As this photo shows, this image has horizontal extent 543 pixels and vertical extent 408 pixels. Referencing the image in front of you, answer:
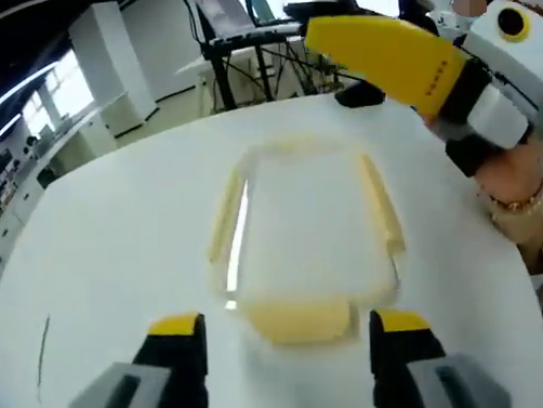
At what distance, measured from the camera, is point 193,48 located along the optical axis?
323.9 cm

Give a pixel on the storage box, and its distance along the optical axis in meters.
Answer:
(306, 245), 0.182 meters

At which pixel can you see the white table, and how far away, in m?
[128, 275], 0.199 m

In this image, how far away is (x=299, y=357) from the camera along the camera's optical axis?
12.1 cm

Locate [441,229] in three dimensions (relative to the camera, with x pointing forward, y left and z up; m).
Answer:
(0.157, -0.147, -0.022)

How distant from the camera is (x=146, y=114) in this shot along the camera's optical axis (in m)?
3.311

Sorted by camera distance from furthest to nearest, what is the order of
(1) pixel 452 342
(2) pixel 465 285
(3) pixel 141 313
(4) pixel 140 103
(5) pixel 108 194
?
(4) pixel 140 103, (5) pixel 108 194, (3) pixel 141 313, (2) pixel 465 285, (1) pixel 452 342

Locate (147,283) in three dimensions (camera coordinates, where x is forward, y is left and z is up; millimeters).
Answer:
(188, 121, -75)

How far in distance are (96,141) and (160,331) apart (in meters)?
2.941

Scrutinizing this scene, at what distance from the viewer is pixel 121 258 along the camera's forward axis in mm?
219

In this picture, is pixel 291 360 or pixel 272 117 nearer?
pixel 291 360

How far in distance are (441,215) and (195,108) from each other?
324.5 centimetres

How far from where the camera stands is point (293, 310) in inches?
5.77

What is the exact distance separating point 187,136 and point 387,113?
0.356m

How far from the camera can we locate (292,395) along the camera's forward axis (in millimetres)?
104

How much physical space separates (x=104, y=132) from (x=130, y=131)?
43.11 inches

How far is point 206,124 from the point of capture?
41.6cm

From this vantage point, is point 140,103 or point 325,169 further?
point 140,103

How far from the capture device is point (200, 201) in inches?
9.92
